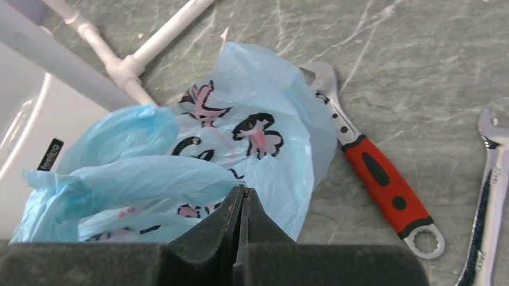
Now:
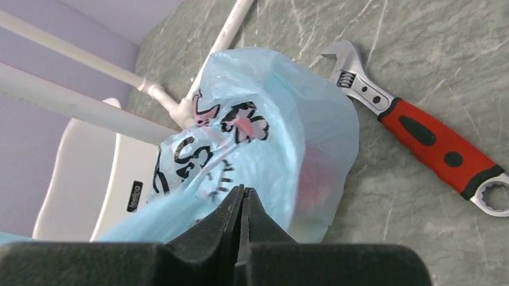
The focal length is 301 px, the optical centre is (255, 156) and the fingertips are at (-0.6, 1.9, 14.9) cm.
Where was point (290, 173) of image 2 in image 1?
[299, 199]
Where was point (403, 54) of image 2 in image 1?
[374, 96]
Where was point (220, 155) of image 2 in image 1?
[226, 161]
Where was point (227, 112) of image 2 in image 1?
[243, 119]
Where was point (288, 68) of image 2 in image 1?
[303, 88]
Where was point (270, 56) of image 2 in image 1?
[293, 72]
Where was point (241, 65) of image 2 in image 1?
[262, 70]
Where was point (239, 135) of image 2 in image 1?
[252, 148]
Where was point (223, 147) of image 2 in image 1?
[230, 155]
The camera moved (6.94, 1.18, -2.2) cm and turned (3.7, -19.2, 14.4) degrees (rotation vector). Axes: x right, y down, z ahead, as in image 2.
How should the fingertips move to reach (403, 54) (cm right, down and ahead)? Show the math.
Same point in image 1: (374, 96)
Lens distortion: small
Corrected for the turn = (374, 96) rotated by (-3.7, 19.2, -14.4) degrees = (488, 58)
Disparity in x = 488 - 403 = 85 px
Pixels from centre = 488 - 255 = 233 px
Depth = (focal length · move right - pixels from centre · move ahead) / disparity = (301 · 6.94 - 233 · (-2.2)) / 85 = (2088.94 - (-512.6)) / 85 = 2601.54 / 85 = 30.6 cm
Right of the camera ≈ 15.2 cm
Down from the camera ≈ -10.4 cm
From the fingertips = (right, down, depth) - fingertips = (15.2, -10.4, 30.6) - (-0.6, 1.9, 14.9) = (15.8, -12.3, 15.7) cm
Is that point where the fingertips would close? no
